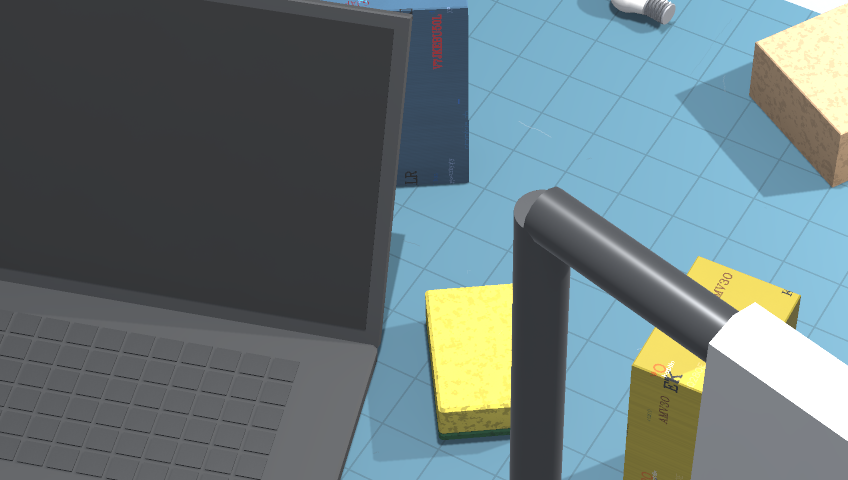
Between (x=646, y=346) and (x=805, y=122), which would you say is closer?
(x=646, y=346)

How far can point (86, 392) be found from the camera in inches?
61.31

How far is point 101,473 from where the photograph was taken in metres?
1.517

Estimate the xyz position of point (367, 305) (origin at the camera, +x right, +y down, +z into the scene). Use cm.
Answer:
(-3.6, 4.1, 157.0)

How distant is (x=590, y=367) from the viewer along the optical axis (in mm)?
1580

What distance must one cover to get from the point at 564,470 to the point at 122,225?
0.321m

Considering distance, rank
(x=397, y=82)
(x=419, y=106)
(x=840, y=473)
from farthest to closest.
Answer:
(x=419, y=106) > (x=397, y=82) > (x=840, y=473)

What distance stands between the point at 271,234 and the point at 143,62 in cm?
13.4

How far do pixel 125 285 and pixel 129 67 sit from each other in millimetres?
146

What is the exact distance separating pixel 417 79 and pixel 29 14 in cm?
25.0

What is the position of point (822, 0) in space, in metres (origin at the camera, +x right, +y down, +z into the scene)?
(0.429, -0.258, 2.686)

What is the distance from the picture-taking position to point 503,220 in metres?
1.661

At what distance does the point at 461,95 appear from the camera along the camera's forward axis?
1.618 m

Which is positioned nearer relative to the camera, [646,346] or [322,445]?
[646,346]

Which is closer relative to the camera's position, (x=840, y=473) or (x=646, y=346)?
(x=840, y=473)

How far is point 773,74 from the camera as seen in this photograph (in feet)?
5.532

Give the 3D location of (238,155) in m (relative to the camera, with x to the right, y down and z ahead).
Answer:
(-0.115, -0.053, 1.554)

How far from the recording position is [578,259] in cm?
102.9

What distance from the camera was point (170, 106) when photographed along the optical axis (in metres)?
1.553

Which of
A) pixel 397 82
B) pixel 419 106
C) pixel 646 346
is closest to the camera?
pixel 646 346

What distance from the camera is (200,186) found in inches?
61.67

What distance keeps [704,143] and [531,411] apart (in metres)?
0.601

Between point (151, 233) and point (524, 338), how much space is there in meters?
0.533
